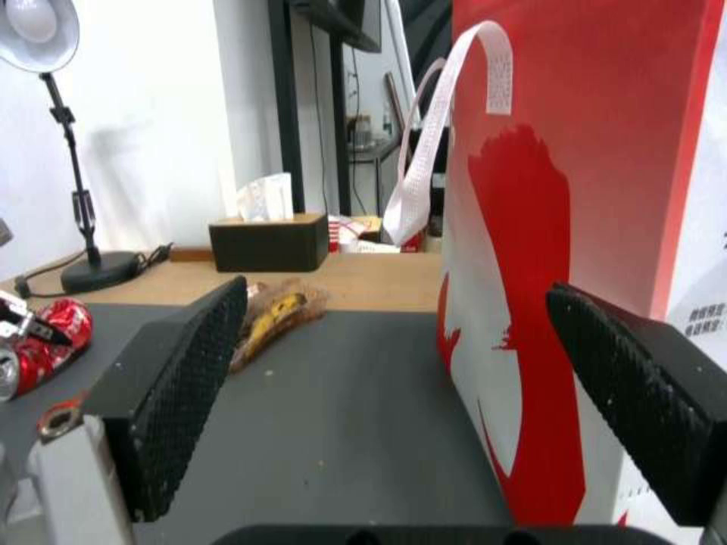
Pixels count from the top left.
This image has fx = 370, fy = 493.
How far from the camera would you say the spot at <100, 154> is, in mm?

903 mm

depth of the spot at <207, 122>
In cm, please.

82.1 cm

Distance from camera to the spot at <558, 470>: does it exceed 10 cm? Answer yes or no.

Yes

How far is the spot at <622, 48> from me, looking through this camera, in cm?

13.1 cm

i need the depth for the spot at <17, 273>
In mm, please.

1040 mm

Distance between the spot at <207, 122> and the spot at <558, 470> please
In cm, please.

84.5 cm

